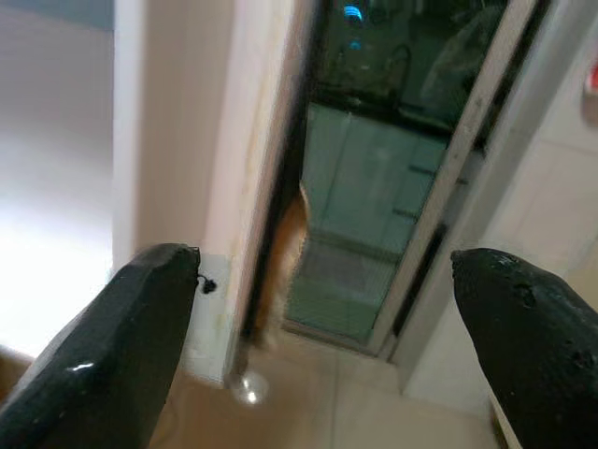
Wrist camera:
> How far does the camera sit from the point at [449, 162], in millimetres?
965
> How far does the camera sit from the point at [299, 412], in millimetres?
1002
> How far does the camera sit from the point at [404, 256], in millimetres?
1104
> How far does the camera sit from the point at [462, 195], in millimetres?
974
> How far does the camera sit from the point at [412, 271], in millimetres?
1111
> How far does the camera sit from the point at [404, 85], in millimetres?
951
